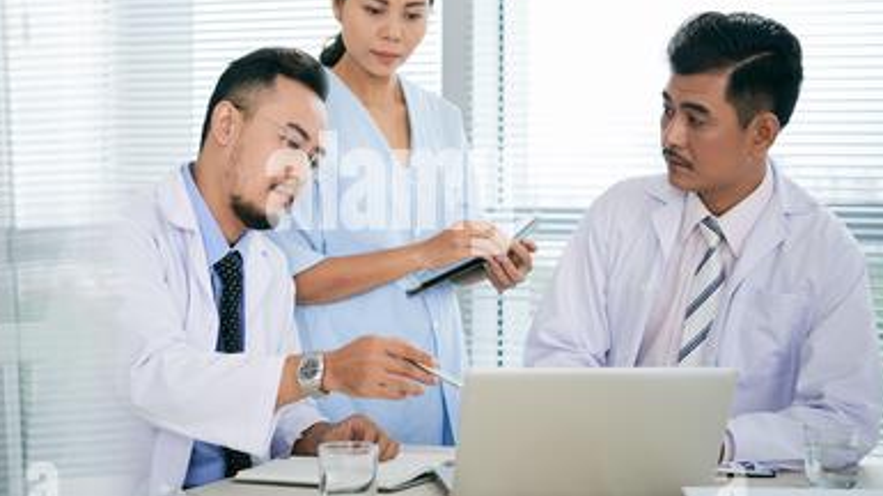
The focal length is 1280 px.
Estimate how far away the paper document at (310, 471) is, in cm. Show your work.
Endpoints: (235, 477), (453, 459)
Physical size ≈ 30.5 cm
Size in pixels = sqrt((453 - 235)^2 + (477 - 459)^2) = 219 px
Distance = focal length * physical size / size in pixels = 1280 * 30.5 / 219 = 178.3 cm
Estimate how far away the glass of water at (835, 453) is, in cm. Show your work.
Endpoints: (833, 426), (834, 488)
Physical size ≈ 8.1 cm
Size in pixels = sqrt((834 - 833)^2 + (488 - 426)^2) = 62 px
Distance = focal length * physical size / size in pixels = 1280 * 8.1 / 62 = 167.2 cm
